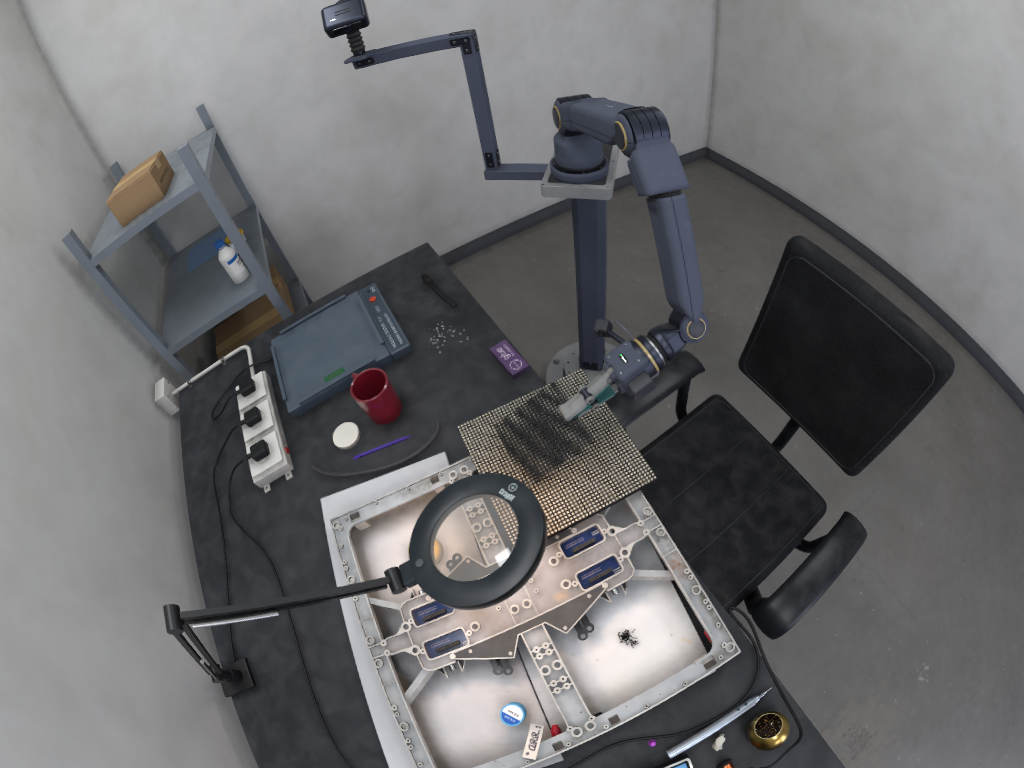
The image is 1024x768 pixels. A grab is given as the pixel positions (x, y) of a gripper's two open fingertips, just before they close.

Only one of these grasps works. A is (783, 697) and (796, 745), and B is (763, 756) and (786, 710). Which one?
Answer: B

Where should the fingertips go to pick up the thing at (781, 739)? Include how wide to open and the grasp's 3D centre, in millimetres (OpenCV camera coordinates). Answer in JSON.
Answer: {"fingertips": [[755, 754], [777, 705]], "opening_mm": 83, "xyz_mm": [375, 509, 456]}

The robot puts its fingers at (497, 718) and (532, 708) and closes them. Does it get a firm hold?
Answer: Yes

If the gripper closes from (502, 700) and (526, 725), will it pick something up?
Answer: Yes

